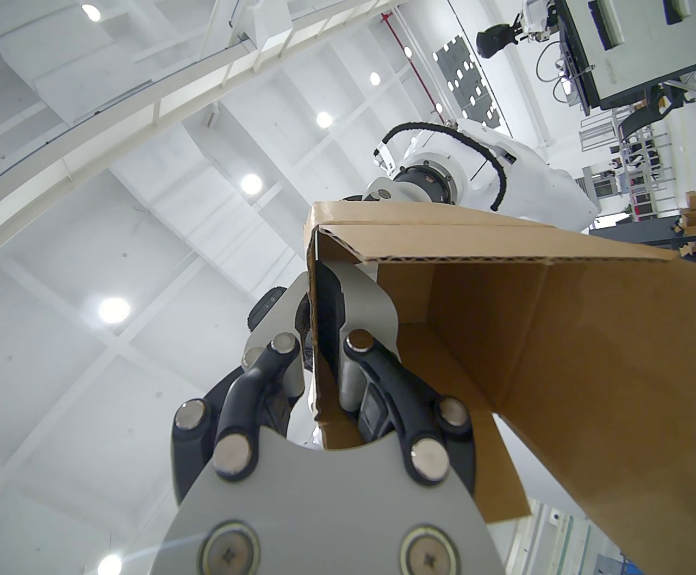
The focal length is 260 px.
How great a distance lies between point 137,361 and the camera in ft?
9.054

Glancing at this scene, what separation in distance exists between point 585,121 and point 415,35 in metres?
4.710

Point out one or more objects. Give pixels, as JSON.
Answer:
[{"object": "carton", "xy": [544, 338]}]

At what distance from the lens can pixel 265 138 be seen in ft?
13.017

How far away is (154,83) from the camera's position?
8.490ft

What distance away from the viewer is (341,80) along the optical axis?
17.239 feet

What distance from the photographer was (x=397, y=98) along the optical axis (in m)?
6.330

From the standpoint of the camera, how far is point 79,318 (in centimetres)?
250.0

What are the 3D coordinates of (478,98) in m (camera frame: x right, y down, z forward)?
(3.531, -4.491, 6.339)

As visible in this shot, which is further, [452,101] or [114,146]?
[452,101]

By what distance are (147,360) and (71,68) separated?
3.140m

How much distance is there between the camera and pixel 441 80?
6.732 metres

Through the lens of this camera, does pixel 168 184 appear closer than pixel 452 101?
Yes

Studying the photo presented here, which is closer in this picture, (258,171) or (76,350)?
(76,350)

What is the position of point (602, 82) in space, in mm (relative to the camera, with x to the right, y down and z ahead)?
(663, -486, 575)

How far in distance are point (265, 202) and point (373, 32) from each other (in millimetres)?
5823

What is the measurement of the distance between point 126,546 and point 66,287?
294.6 cm

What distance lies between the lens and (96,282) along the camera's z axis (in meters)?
2.613
